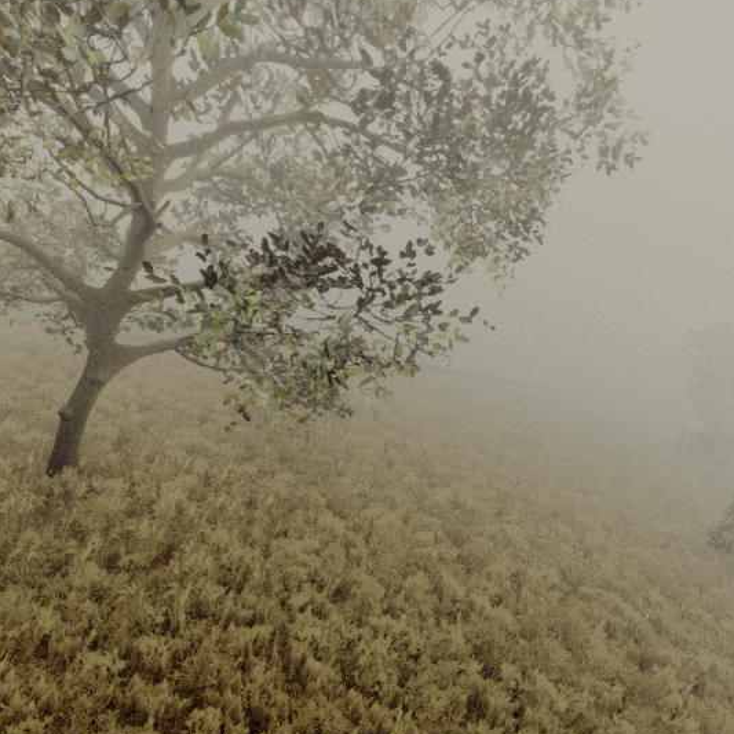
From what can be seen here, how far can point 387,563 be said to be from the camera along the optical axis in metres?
8.43

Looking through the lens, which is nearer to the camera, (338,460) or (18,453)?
(18,453)

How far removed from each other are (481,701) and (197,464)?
7004 millimetres

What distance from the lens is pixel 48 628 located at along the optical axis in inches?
214

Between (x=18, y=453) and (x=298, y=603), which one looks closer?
(x=298, y=603)

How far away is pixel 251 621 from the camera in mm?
6908

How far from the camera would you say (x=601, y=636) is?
27.1 ft

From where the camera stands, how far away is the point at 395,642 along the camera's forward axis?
696 cm

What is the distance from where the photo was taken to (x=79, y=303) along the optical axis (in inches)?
340

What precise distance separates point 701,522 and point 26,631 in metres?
21.8

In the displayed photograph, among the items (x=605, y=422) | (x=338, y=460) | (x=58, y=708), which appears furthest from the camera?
(x=605, y=422)

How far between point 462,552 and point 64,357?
13.5m

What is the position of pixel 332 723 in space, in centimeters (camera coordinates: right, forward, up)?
(-38, 535, -419)

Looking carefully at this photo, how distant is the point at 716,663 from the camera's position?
813 cm

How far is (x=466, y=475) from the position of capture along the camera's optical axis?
1501cm

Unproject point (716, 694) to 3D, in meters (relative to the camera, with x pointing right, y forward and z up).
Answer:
(6.39, 7.78, -5.96)

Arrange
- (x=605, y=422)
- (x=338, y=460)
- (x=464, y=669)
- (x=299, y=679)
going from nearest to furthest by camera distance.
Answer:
(x=299, y=679) < (x=464, y=669) < (x=338, y=460) < (x=605, y=422)

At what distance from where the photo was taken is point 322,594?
7463 millimetres

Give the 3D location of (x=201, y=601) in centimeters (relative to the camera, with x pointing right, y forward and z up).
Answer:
(-240, 676, -343)

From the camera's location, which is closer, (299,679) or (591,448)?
(299,679)

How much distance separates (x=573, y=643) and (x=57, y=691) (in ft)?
25.7

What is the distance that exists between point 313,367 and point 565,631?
7.21 m
